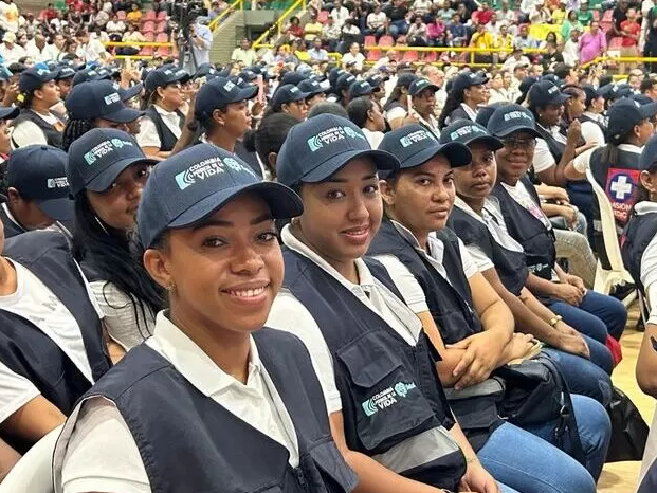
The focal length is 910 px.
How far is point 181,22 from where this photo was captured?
16.6 m

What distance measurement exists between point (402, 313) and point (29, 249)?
1.04 m

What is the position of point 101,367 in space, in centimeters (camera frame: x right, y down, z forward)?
(-58, 31, 239)

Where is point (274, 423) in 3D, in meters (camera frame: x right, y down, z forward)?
(-0.09, 0.29, 1.51)

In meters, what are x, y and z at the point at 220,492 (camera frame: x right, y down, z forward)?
(-0.16, 0.37, 1.37)

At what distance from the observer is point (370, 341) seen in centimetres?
210

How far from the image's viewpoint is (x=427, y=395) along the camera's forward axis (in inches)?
87.6

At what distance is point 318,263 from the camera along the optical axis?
222 centimetres

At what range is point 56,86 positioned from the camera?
656 centimetres

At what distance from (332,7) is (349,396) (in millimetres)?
17621

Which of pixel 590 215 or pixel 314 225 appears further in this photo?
pixel 590 215

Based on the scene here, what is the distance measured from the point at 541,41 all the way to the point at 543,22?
1.29 m

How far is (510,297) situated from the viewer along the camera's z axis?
3.24 metres

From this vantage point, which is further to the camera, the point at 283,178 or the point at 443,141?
the point at 443,141

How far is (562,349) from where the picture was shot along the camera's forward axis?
3.34m

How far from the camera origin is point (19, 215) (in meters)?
3.09

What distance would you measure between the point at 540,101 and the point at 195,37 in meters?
11.0

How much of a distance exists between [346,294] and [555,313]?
176cm

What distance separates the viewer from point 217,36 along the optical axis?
64.9ft

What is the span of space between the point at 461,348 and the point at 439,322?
0.14 metres

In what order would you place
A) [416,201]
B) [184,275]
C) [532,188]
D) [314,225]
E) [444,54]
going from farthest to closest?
[444,54] > [532,188] > [416,201] > [314,225] > [184,275]

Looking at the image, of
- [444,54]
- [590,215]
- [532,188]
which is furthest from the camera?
[444,54]

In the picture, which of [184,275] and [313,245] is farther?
[313,245]
